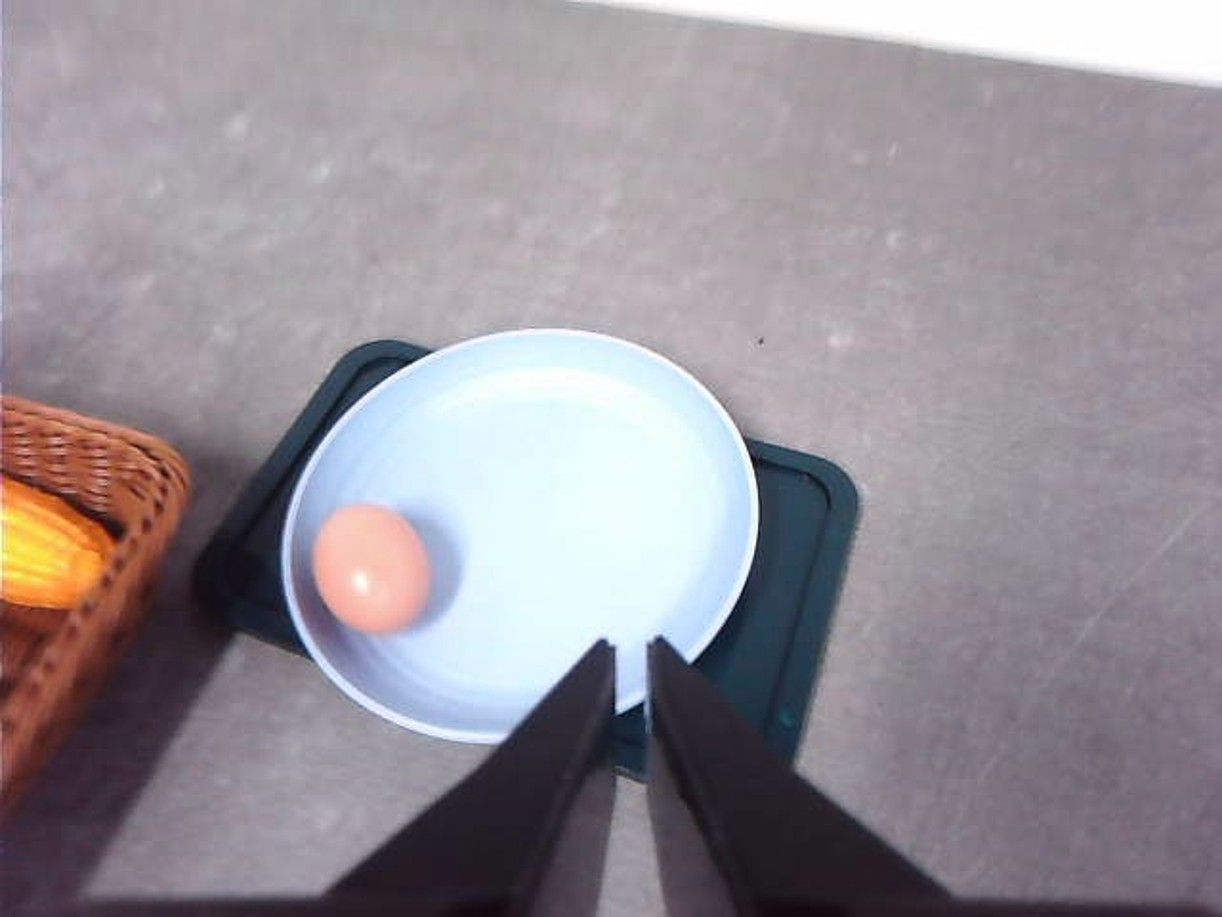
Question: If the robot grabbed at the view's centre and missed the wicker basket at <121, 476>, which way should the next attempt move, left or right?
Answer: Left

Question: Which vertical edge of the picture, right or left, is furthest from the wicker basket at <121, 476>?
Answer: Right

